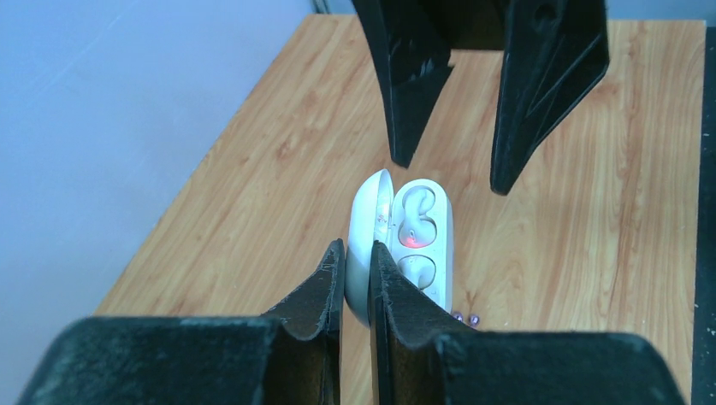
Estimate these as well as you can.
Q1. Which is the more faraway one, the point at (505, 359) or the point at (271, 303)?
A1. the point at (271, 303)

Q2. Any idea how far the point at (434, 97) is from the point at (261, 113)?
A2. ~0.526 metres

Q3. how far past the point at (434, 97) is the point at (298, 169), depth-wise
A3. ~0.367 metres

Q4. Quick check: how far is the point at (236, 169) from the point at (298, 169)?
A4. ~0.117 metres

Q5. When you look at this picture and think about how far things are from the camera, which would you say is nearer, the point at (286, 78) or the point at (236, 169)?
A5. the point at (236, 169)

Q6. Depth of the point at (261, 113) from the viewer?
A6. ~0.684 metres

